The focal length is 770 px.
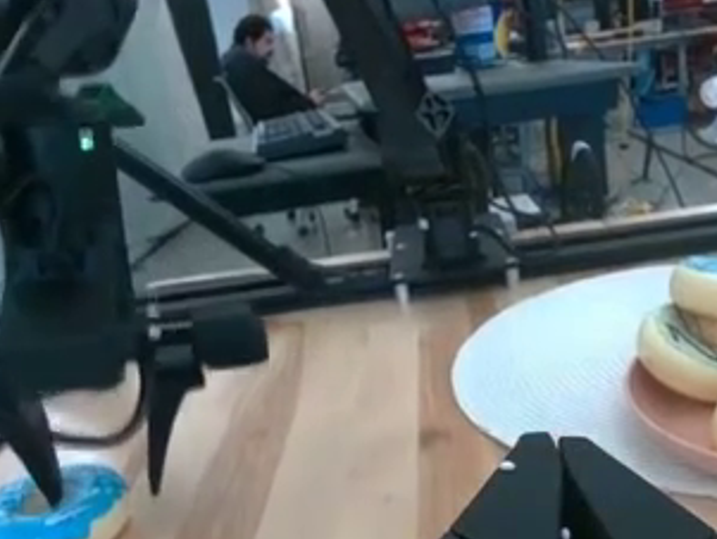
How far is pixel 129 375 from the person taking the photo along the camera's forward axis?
26.53 inches

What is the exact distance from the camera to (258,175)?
1.19m

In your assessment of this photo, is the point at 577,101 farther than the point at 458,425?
Yes

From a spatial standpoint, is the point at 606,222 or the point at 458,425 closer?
the point at 458,425

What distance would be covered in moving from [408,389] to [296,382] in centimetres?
9.4

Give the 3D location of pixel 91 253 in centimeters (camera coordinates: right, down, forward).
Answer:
(-12.7, -0.7, 40.3)

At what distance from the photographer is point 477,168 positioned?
735 millimetres

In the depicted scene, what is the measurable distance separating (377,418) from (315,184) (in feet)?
2.32

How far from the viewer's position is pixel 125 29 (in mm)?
422

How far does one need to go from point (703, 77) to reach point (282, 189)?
322.3 centimetres

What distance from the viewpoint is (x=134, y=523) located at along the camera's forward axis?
452mm

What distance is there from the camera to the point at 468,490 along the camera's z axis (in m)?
0.42

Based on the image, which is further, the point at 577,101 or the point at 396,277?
the point at 577,101

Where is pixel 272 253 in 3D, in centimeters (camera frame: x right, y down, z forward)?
(-7.8, -1.4, 76.6)

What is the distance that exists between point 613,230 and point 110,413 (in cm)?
51.0

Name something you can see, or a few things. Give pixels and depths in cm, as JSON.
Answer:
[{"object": "blue donut", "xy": [39, 525], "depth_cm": 41.4}]

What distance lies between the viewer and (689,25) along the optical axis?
11.915 ft

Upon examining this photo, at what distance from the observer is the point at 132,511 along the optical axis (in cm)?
46.5
